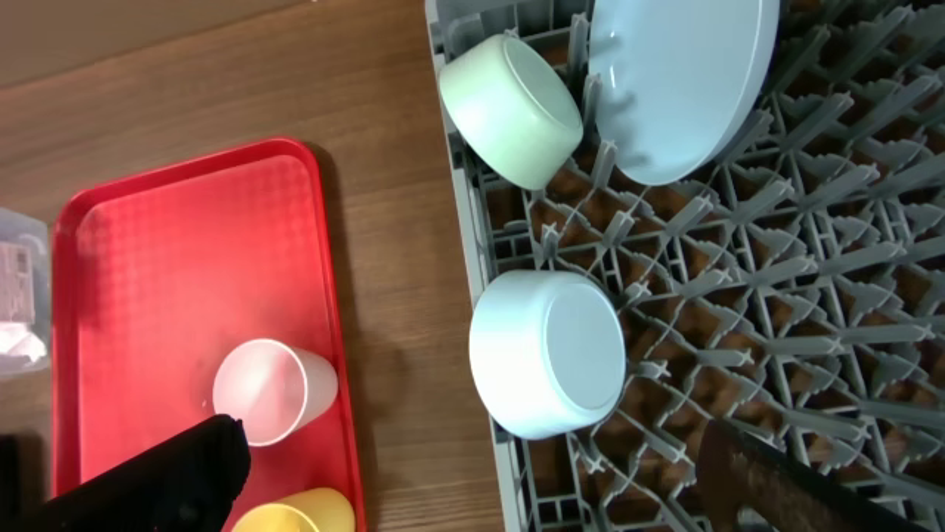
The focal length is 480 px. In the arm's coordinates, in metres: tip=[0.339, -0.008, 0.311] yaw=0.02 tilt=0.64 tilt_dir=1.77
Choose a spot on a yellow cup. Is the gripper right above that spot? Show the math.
Yellow cup: pixel (316, 510)
Spot straight below the gripper: (511, 387)
Gap right in the picture ≈ -0.150 m
Gap up in the picture ≈ -0.095 m
Picture right, in the arm's axes = (cos(yaw), sin(yaw)) = (cos(0.02), sin(0.02)) = (1.000, 0.020)
Picture up, in the arm's axes = (-sin(yaw), cos(yaw)) = (-0.020, 1.000)
Move = gap right × picture right + gap up × picture up = -0.150 × (1.000, 0.020) + (-0.095) × (-0.020, 1.000) = (-0.148, -0.098) m
Goal = tip + move = (0.339, -0.008) + (-0.148, -0.098) = (0.191, -0.106) m
Length of the move = √((-0.148)² + (-0.098)²) = 0.178 m
Lined up (within 0.02 m)? 0.178 ≥ 0.02, so no
